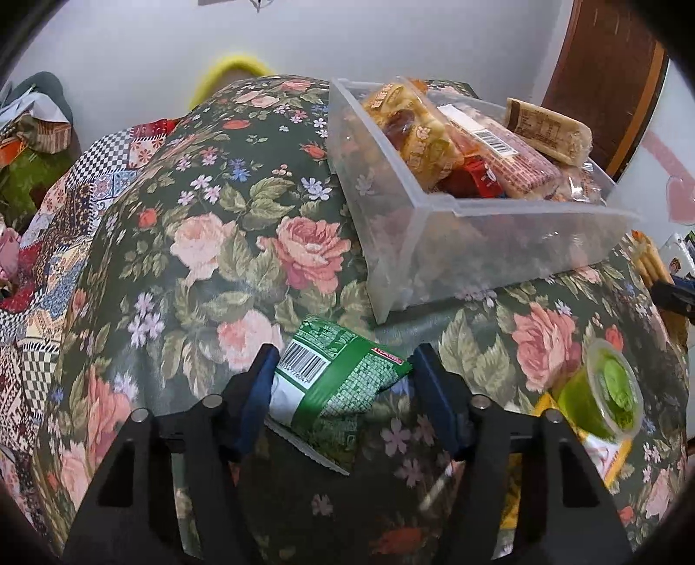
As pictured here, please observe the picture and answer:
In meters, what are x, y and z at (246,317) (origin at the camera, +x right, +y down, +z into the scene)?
(-0.054, 0.020, 0.133)

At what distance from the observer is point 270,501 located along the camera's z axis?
0.263ft

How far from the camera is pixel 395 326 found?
0.441ft

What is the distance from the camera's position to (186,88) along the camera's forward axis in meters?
0.80

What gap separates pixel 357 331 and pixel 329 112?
0.543 feet

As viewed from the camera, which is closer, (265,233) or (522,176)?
(522,176)

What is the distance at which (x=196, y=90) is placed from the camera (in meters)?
0.83

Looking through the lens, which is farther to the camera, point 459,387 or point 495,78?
point 495,78

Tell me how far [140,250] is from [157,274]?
0.02 meters

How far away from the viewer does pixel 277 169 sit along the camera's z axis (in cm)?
19.0

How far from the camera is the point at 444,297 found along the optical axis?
0.14 m

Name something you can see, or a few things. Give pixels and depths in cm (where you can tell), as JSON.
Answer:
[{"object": "green snack packet", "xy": [334, 382], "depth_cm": 9.7}, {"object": "clear plastic bin", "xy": [499, 243]}, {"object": "green jelly cup", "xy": [607, 391]}, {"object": "floral cloth", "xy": [217, 243], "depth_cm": 14.7}]

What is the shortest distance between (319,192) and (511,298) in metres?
0.15

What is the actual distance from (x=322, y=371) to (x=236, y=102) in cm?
35.9

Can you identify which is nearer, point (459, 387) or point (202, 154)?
point (459, 387)

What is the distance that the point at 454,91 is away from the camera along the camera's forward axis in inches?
16.86

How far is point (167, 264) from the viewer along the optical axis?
12.9 cm

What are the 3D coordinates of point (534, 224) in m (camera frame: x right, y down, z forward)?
(0.079, -0.024, 0.092)
